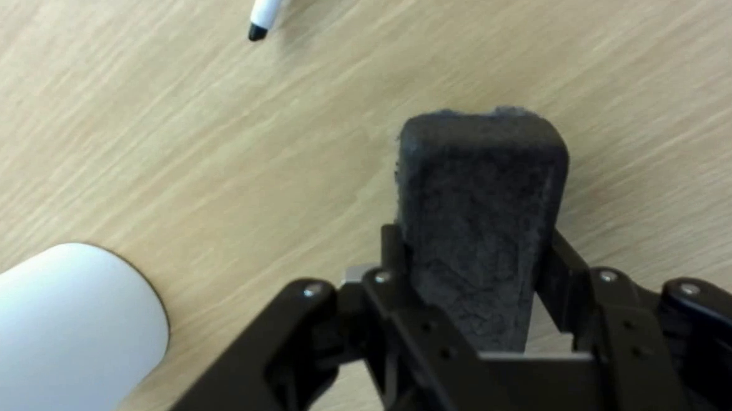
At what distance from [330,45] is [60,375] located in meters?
0.190

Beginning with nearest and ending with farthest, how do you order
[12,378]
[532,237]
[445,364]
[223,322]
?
[445,364] < [532,237] < [12,378] < [223,322]

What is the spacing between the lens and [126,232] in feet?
0.823

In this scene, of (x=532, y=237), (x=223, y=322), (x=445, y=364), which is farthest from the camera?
(x=223, y=322)

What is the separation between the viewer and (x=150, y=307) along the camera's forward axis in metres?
0.257

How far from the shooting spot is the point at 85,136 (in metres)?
0.234

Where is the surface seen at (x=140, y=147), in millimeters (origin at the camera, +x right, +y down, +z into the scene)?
(-110, -28, 227)

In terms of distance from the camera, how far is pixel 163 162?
227mm

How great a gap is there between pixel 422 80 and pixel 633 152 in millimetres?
85

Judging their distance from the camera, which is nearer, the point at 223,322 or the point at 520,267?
the point at 520,267

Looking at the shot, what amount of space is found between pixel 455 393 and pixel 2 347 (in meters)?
0.211

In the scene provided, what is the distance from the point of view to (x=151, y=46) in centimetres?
20.6

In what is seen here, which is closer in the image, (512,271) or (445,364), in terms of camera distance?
(445,364)

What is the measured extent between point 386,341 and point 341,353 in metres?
0.020

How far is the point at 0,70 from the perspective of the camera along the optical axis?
0.233 metres

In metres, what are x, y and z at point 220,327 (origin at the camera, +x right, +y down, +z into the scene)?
(-0.081, 0.068, 0.258)

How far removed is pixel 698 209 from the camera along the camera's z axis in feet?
0.561

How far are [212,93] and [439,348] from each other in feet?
0.535

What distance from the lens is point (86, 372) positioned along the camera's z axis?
0.223 metres

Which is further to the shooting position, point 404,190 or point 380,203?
point 380,203

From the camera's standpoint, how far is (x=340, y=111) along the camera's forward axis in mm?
193

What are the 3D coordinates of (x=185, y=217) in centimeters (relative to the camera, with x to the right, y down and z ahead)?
(-9.1, 0.6, 23.6)
